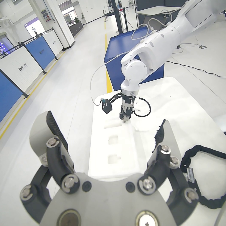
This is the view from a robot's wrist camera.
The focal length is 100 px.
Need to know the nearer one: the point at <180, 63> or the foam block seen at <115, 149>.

the foam block seen at <115, 149>

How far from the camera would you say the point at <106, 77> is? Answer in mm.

2272 millimeters

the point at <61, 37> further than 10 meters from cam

no

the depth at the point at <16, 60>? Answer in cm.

276.1 centimeters

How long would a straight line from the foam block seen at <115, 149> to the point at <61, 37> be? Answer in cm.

684.8 centimeters

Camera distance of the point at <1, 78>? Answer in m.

2.319 meters

